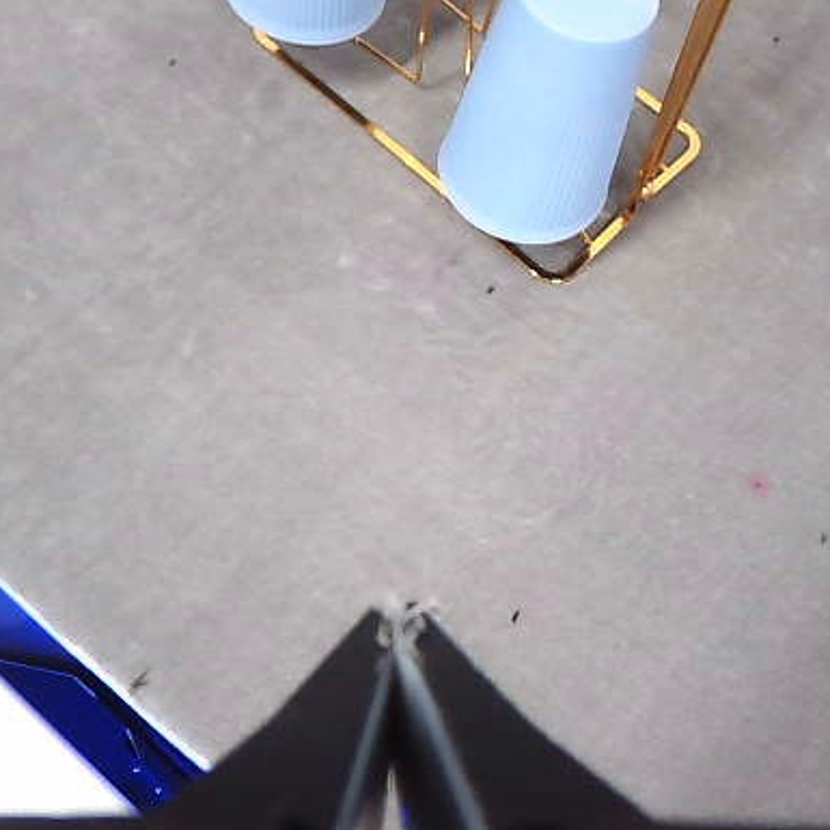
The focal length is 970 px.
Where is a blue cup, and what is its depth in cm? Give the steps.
Position in the image: (529, 149)
Endpoints: (479, 59), (627, 119)
Apparent span = sqrt((627 - 479)^2 + (119 - 59)^2) = 160 px
Physical span ≈ 6.5 cm
Depth = focal length * physical span / apparent span = 970 * 6.5 / 160 = 39.4 cm
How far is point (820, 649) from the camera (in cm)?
43.0
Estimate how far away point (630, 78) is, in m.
0.380
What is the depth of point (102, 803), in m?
0.384
